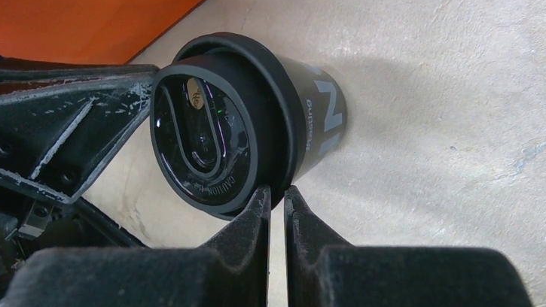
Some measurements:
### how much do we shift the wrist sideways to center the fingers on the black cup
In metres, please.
About 0.011 m to the left.

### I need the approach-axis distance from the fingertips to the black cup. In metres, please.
0.009 m in the pointing direction.

